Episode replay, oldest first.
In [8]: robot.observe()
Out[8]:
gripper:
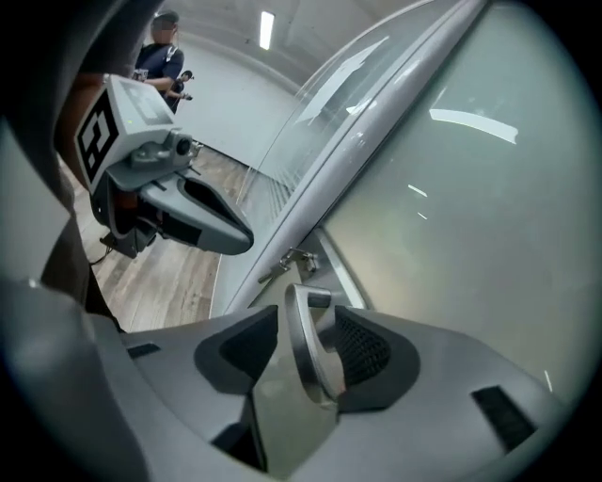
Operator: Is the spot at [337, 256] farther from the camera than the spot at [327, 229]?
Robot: no
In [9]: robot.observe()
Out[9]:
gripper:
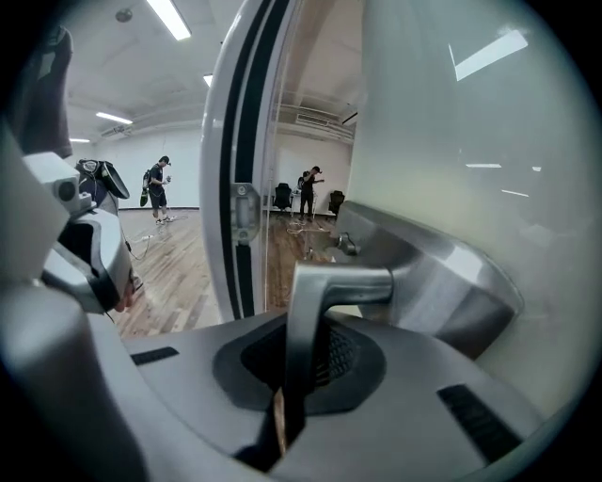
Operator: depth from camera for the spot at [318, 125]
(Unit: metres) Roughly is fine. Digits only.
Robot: 3.8
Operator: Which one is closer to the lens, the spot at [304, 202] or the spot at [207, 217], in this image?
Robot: spot at [207, 217]
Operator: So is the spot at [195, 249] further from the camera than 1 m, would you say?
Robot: yes
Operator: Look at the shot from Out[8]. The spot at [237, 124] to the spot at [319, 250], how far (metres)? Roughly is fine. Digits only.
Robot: 4.2
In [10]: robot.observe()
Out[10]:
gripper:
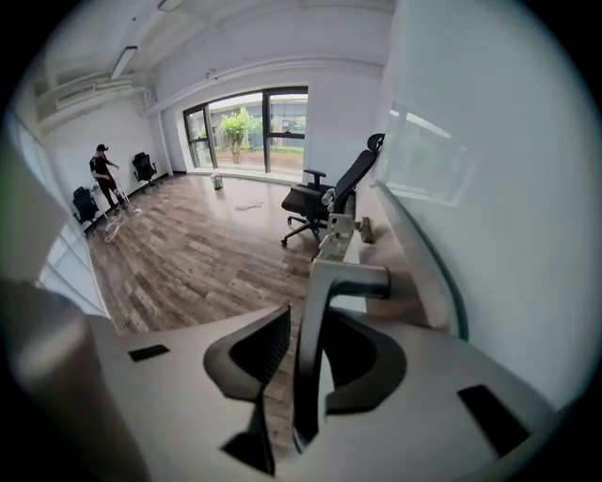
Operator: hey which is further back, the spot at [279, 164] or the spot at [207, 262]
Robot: spot at [279, 164]
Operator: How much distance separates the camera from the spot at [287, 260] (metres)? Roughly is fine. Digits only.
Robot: 1.4
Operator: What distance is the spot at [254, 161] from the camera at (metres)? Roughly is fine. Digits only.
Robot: 3.1
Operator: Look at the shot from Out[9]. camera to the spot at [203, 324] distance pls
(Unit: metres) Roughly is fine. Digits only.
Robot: 1.0
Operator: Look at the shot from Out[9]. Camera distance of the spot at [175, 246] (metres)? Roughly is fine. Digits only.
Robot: 2.1
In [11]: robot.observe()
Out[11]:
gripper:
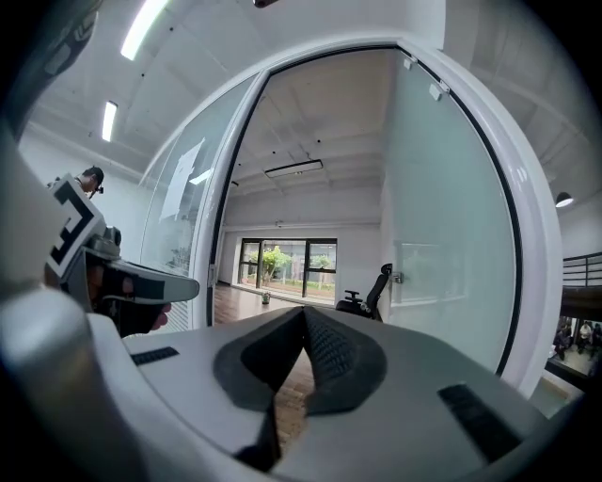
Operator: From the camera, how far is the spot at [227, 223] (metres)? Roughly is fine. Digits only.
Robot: 5.4
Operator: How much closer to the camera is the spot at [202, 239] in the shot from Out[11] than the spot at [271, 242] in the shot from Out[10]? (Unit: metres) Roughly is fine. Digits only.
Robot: 1.2
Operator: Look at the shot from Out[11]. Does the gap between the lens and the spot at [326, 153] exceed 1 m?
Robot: yes
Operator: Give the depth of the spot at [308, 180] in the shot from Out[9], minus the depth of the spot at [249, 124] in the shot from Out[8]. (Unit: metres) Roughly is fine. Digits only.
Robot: 1.4
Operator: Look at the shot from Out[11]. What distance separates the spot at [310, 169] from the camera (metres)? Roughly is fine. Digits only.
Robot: 2.6
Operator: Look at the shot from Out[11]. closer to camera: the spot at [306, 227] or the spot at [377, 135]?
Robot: spot at [377, 135]
